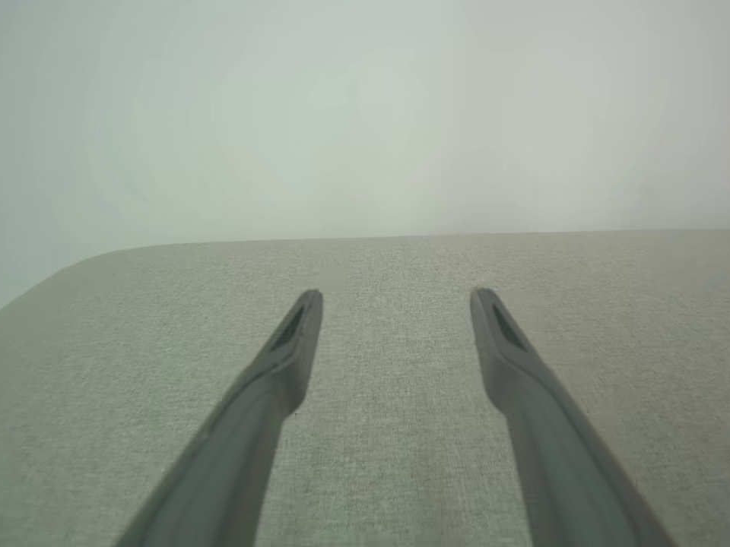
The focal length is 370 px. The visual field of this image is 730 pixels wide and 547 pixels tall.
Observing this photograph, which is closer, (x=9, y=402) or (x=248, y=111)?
(x=9, y=402)

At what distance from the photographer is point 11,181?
1.876 ft

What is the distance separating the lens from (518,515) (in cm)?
15.0

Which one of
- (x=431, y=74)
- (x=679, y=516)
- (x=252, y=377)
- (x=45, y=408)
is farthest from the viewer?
(x=431, y=74)

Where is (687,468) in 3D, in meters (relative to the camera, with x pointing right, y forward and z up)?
(0.160, 0.161, -0.097)

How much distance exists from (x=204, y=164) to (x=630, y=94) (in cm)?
62.3

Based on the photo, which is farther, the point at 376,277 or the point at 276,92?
the point at 276,92

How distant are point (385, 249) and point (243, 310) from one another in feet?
0.511

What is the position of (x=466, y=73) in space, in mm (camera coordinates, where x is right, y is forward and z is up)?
(138, 496, 272)

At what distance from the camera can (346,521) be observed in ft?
0.524

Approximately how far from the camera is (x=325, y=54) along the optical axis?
49.4 centimetres

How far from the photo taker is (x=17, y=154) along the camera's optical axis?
554 mm

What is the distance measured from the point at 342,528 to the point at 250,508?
0.392 feet

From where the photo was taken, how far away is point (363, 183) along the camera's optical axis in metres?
0.568

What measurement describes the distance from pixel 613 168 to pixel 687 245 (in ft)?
0.724

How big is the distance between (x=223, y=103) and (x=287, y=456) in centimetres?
49.3

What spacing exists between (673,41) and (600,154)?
0.548ft

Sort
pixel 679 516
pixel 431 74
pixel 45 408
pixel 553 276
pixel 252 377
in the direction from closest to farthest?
pixel 252 377, pixel 679 516, pixel 45 408, pixel 553 276, pixel 431 74

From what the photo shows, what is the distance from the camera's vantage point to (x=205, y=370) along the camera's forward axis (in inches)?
9.64

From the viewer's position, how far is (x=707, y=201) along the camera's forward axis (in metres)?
0.558

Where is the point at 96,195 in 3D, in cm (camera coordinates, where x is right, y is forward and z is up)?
(-40.7, 58.1, 11.8)

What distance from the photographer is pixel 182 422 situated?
0.211 meters

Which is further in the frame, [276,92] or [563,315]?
[276,92]
